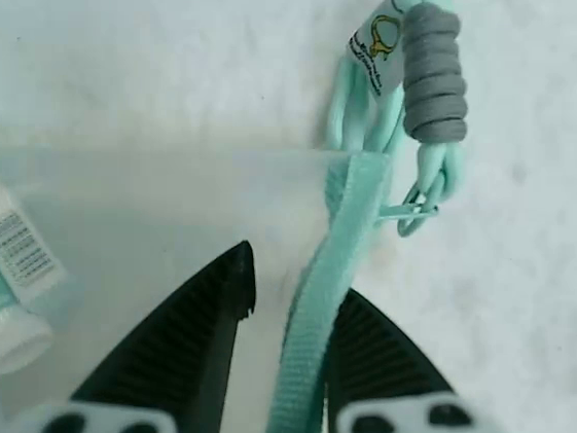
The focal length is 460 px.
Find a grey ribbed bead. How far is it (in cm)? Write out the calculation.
Position in the image: (435, 65)
Edge pixels: (404, 74), (460, 72)
Apparent size = sqrt((460 - 404)^2 + (74 - 72)^2) = 56 px
True size ≈ 1.5 cm
Distance from the camera = focal length * true size / apparent size = 460 * 1.5 / 56 = 12.3 cm
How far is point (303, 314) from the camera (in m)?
0.11
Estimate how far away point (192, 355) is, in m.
0.09
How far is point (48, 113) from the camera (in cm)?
19.1
